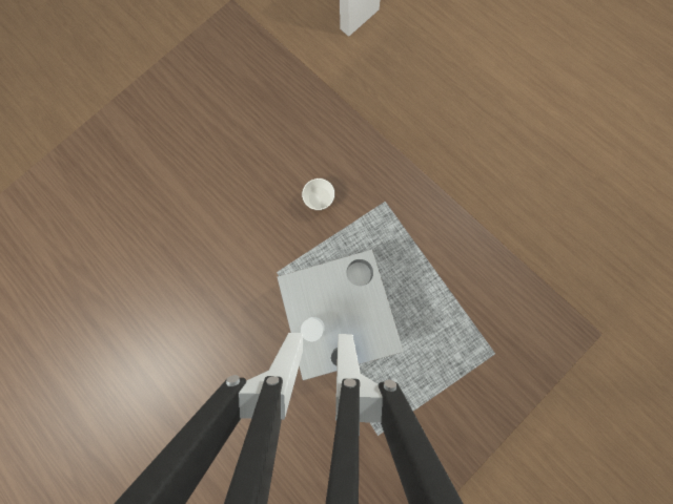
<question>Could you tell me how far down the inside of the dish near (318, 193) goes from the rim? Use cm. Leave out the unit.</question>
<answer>2.2</answer>
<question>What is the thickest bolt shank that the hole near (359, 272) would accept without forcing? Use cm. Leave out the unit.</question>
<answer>4.5</answer>
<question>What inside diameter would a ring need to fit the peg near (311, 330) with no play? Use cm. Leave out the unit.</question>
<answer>3.4</answer>
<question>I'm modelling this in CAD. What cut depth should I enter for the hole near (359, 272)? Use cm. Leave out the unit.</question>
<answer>5.1</answer>
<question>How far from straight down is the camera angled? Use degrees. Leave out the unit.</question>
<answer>9</answer>
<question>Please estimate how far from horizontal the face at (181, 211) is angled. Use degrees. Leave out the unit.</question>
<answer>0</answer>
